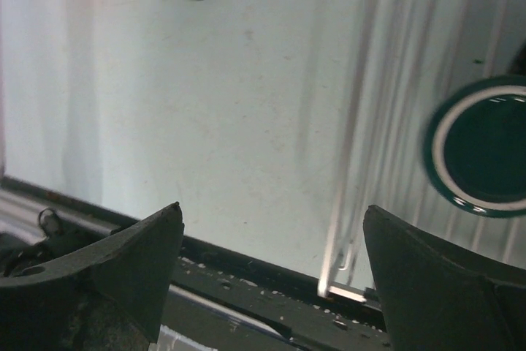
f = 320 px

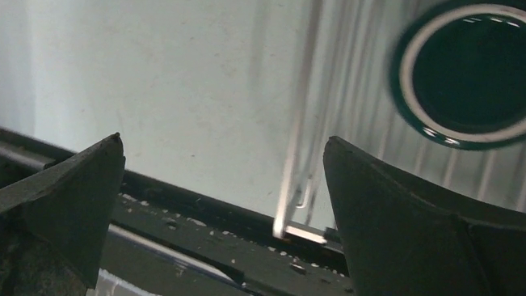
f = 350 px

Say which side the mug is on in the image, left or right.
Right.
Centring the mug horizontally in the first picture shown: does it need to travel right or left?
Left.
